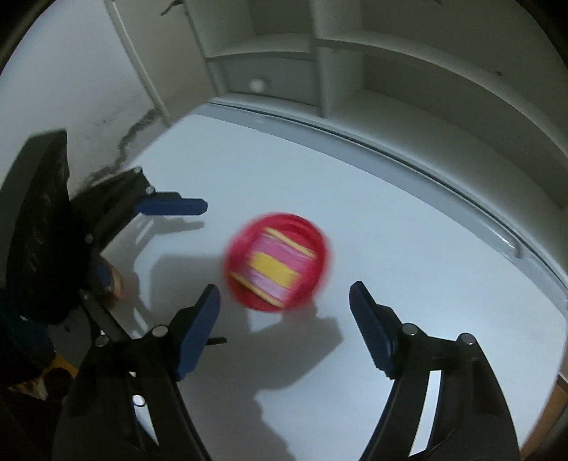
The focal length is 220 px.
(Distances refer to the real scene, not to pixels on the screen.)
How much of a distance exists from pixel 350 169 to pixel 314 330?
16.9 centimetres

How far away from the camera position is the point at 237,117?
324 mm

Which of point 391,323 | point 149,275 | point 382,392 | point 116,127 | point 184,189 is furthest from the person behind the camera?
point 116,127

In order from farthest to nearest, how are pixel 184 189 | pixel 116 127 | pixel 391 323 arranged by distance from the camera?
pixel 116 127 → pixel 184 189 → pixel 391 323

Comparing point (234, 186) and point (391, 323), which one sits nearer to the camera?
point (391, 323)

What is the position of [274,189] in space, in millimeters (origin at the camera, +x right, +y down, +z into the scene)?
(-11, -47, 231)

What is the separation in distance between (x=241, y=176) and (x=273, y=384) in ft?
0.726

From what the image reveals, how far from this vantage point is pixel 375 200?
204 millimetres

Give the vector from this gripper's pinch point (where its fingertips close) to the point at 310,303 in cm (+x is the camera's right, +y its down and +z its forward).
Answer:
(1.9, 2.0, 4.1)

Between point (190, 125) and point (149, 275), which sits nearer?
point (149, 275)

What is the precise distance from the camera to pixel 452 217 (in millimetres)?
179

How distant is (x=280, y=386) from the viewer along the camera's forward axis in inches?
5.55

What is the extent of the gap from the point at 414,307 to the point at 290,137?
244 millimetres

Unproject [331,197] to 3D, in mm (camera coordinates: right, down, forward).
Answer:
(46, -36, 214)

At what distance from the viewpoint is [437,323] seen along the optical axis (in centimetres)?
13.9

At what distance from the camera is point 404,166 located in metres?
0.216

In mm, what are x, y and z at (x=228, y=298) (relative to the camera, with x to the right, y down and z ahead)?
(-51, 58, 183)

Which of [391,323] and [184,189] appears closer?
[391,323]

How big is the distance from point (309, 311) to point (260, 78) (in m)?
0.343

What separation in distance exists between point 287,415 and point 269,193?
0.214m

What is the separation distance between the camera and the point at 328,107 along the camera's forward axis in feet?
0.852

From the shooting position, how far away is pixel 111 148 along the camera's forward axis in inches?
40.47

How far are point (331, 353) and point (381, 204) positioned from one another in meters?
0.145

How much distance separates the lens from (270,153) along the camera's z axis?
26.2 cm

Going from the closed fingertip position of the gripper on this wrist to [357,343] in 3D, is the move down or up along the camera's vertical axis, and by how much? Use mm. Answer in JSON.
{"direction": "down", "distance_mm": 48}

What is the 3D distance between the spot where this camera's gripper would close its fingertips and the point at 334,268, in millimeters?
65

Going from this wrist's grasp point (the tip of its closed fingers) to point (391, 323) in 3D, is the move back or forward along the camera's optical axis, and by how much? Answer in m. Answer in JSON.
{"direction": "back", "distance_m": 0.058}
